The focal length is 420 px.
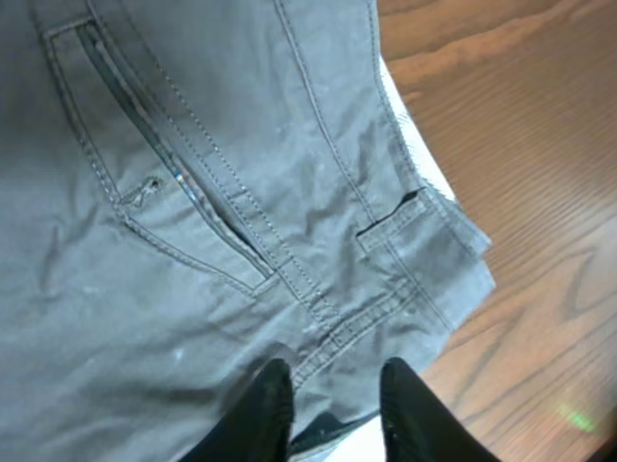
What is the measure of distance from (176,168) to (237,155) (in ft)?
0.100

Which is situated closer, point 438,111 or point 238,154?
point 238,154

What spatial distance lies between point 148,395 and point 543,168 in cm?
29.7

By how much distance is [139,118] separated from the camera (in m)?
0.199

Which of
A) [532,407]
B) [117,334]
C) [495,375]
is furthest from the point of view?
[532,407]

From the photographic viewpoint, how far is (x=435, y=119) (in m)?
0.257

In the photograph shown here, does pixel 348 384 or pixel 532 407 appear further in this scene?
pixel 532 407

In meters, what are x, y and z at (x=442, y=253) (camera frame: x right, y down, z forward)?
(0.085, 0.014, 0.259)

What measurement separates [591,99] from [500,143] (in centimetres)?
9.7

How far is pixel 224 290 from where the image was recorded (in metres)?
0.226

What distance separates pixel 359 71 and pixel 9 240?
0.616 feet

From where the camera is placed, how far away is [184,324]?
0.222m

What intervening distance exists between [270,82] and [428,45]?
10.3 centimetres

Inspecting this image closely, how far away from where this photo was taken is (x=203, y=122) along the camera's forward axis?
21.0 centimetres

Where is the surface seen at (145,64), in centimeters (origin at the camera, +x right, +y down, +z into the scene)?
(-7.5, -7.7, 19.7)

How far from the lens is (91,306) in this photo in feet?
0.674

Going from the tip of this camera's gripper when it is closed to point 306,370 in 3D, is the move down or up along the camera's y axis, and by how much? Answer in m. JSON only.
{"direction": "down", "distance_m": 0.043}

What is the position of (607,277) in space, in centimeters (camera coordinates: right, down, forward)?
(25.8, 4.1, 34.2)

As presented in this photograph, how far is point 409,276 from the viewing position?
0.254 m

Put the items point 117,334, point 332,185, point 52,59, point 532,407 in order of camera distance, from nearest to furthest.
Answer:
1. point 52,59
2. point 117,334
3. point 332,185
4. point 532,407

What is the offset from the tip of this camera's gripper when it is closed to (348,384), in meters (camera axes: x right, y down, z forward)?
(0.018, 0.054, 0.142)

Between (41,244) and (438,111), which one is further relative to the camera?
(438,111)

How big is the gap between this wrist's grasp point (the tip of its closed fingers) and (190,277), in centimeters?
14.1

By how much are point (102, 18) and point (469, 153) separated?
0.218m

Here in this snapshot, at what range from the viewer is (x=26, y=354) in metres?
0.199

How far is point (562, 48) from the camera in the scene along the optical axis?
0.935 ft

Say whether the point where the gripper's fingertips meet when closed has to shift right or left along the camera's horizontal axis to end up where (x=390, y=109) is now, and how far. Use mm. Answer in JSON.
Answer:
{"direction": "right", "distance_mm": 42}
